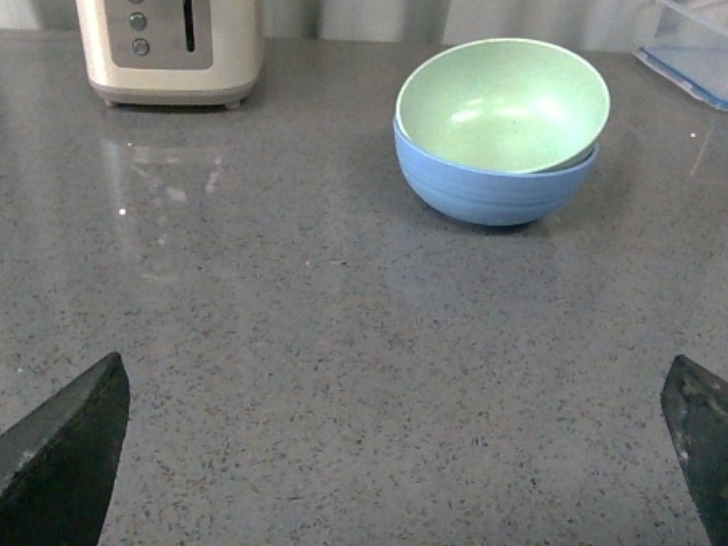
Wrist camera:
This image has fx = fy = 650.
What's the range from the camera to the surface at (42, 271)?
36 centimeters
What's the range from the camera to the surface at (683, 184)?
51 centimeters
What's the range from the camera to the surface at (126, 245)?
39 centimeters
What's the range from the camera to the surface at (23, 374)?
29 centimeters
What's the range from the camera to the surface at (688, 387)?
10 centimeters
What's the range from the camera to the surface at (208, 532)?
24 centimeters
